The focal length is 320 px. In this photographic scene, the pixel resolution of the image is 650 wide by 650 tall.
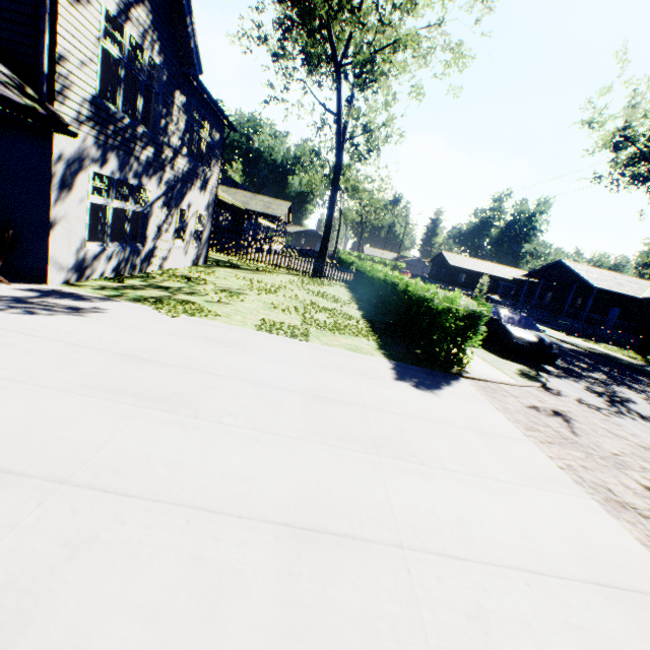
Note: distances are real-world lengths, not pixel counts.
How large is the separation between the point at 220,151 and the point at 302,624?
18.0 meters

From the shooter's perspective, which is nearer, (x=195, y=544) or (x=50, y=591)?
(x=50, y=591)

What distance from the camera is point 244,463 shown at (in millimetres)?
3289

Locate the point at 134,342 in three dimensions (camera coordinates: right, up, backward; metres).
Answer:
(-3.22, -0.30, -5.50)

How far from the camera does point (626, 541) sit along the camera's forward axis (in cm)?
349

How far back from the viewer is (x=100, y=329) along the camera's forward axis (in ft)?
18.7

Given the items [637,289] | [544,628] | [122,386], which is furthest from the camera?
[637,289]

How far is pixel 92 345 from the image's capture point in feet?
16.5

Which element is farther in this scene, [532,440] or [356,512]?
[532,440]

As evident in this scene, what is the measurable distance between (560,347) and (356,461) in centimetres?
1894

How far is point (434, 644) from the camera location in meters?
2.09

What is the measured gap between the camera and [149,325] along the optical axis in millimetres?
6461

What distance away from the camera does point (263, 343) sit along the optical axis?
275 inches

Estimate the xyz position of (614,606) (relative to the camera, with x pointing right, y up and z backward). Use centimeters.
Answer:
(238, -232, -267)

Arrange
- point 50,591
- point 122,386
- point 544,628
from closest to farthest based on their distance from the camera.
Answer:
point 50,591 < point 544,628 < point 122,386

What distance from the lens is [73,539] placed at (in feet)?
7.20

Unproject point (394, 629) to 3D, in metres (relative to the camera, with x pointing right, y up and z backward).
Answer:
(0.45, -1.99, -2.12)

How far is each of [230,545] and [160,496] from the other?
2.44 feet

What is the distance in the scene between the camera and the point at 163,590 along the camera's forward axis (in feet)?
6.64

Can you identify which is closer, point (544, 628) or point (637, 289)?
point (544, 628)

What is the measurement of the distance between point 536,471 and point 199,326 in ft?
21.5

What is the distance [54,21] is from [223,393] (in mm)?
7976

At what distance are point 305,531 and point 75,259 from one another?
8746 mm
